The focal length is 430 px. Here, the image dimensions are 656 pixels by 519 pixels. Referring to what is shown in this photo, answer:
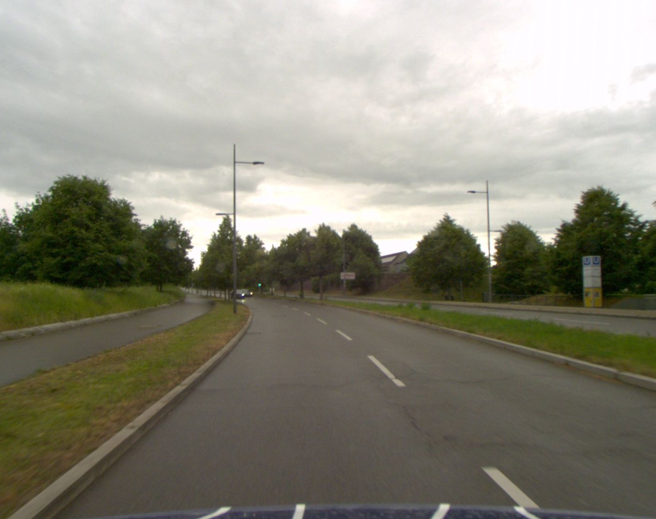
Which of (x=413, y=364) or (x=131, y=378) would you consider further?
(x=413, y=364)

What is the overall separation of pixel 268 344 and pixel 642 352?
899cm

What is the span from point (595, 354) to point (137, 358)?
31.4 ft

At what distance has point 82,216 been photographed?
2338 centimetres

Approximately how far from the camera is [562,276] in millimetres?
34508

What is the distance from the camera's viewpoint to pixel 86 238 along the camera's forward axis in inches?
898

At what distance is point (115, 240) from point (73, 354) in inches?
613

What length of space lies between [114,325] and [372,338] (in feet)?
34.7

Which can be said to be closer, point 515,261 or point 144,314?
point 144,314

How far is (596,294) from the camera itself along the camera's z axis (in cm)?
3133

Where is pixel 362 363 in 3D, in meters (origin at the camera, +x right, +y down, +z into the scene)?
(0.70, 2.27, 9.14)

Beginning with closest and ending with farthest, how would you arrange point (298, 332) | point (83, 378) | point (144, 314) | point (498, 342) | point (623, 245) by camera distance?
point (83, 378) → point (498, 342) → point (298, 332) → point (144, 314) → point (623, 245)

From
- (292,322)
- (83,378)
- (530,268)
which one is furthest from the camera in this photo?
(530,268)

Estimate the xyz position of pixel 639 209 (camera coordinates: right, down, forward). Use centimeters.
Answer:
(2372, -362, 3476)

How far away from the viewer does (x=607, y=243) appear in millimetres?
32171

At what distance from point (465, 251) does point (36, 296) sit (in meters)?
38.2

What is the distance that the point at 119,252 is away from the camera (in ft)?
79.3

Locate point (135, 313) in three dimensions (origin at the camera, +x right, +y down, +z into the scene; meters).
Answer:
(-10.39, 2.92, 22.02)

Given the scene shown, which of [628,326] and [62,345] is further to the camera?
[628,326]

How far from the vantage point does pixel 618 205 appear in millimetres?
33715

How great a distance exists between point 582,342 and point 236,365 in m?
8.14

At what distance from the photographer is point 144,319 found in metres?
20.2

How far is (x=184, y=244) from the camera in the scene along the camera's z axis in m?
44.8
